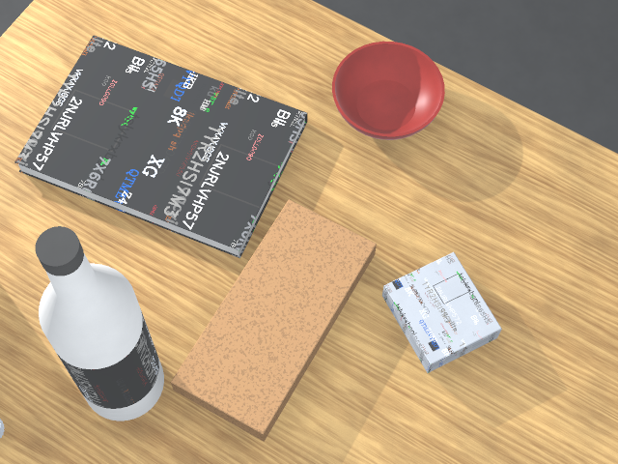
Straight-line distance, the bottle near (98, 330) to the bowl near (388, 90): 0.469 m.
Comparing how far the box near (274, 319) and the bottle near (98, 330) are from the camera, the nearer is the bottle.
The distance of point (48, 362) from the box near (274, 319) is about 0.217 m.
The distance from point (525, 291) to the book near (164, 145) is 0.389 m.
